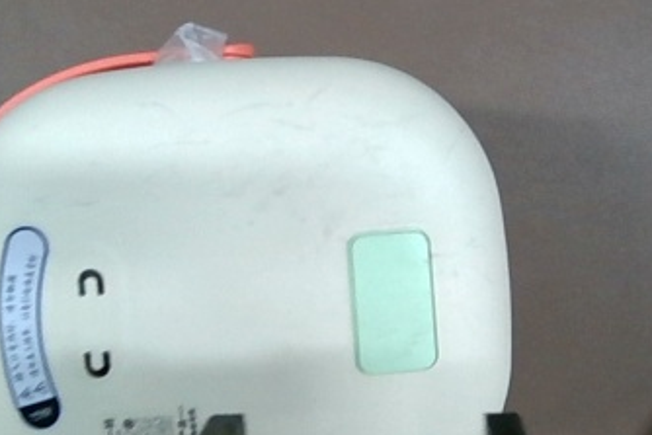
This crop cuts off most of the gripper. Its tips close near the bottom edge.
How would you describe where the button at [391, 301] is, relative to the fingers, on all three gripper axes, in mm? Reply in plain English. 1 millimetre to the right, 2 millimetres up and 83 millimetres forward, relative to the hand.
